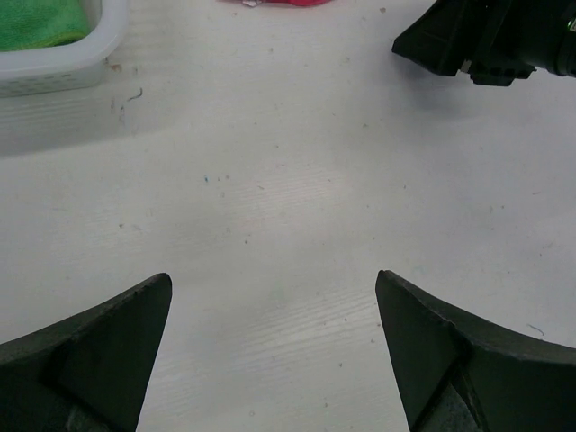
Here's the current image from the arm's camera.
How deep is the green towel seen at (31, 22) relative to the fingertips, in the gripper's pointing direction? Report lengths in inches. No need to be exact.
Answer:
6 inches
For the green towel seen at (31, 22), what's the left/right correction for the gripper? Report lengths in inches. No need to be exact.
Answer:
left by 6 inches
